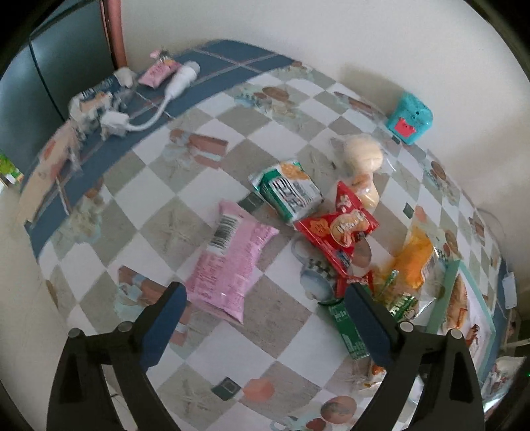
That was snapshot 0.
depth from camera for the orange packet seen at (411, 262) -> 0.191 meters, roughly.
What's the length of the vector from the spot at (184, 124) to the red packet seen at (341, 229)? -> approx 0.262 meters
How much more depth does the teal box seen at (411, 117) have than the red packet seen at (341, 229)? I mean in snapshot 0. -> My estimate is 0.088 meters.
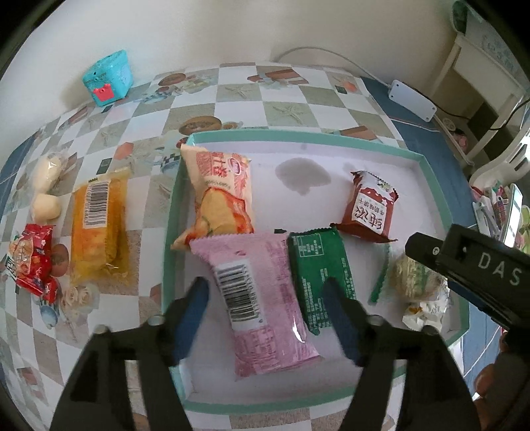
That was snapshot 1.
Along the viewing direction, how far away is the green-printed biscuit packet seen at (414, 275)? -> Approximately 0.136 meters.
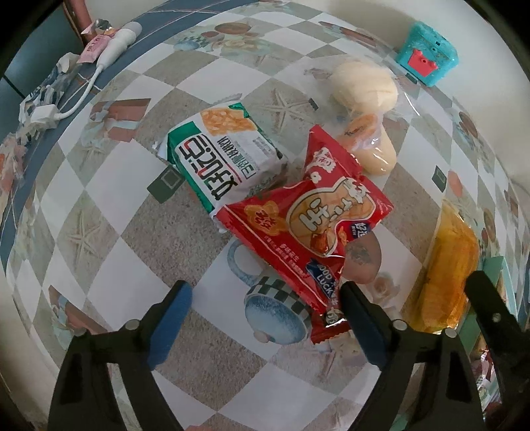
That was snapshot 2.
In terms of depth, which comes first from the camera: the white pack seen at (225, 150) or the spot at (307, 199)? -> The spot at (307, 199) is nearer.
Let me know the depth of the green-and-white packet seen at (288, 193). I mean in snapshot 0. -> The depth is 0.211 meters.
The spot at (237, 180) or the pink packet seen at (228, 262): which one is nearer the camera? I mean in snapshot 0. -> The pink packet seen at (228, 262) is nearer.
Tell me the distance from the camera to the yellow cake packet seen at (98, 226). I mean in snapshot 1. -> 0.129 meters.
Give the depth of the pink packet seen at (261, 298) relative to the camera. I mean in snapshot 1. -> Somewhere near 0.111 meters.
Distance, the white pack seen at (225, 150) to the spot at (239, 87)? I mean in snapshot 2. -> I get 0.090 meters.
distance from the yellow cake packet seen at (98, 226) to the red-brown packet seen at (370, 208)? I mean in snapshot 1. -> Close to 0.236 meters.
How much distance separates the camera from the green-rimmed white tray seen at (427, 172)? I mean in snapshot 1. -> Roughly 0.200 meters from the viewpoint.
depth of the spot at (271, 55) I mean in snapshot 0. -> I'd say 0.398 meters.
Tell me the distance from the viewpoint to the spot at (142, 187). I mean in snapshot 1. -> 0.183 meters from the camera.
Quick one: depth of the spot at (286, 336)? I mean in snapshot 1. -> About 0.109 meters.
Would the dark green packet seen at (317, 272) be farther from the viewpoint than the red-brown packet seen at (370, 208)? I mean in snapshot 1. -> no
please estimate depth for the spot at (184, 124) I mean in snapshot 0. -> Somewhere near 0.263 meters.
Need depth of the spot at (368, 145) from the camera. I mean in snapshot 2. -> Maybe 0.102 meters.
